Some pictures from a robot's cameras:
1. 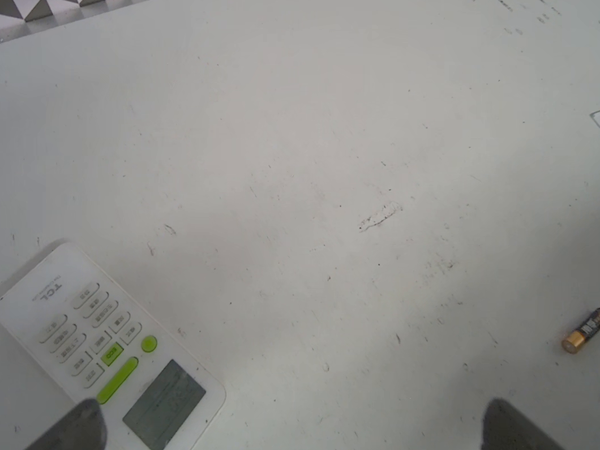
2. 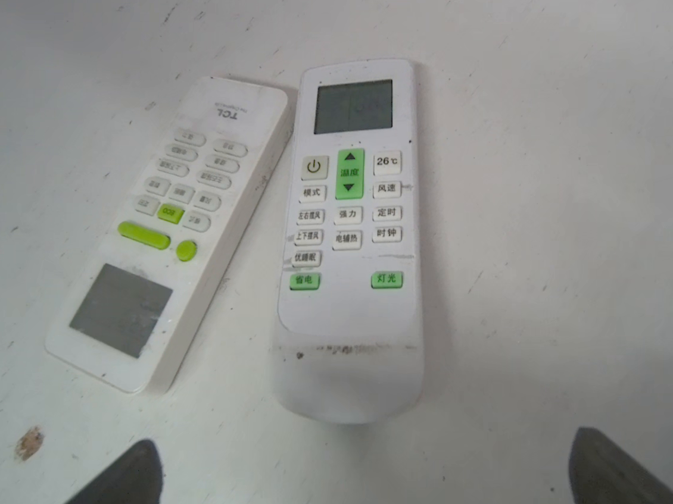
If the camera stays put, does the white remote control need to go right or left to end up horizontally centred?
right
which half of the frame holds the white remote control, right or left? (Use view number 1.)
left
